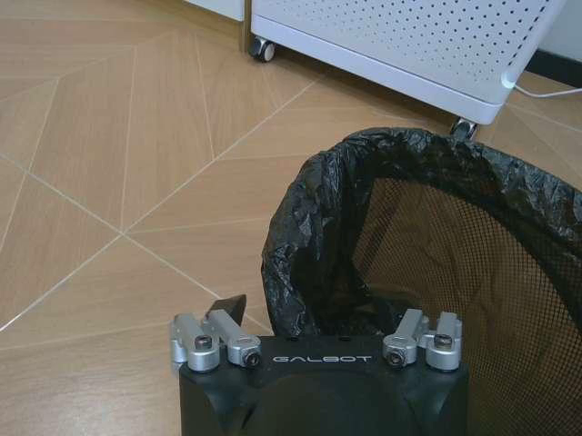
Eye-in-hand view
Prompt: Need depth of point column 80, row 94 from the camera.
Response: 0.69 meters

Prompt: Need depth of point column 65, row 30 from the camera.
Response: 0.84 meters

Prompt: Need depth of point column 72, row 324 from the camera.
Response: 0.41 meters

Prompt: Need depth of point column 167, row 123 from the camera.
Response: 0.66 meters

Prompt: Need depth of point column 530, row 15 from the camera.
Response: 0.57 meters

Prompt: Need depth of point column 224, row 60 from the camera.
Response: 0.85 meters

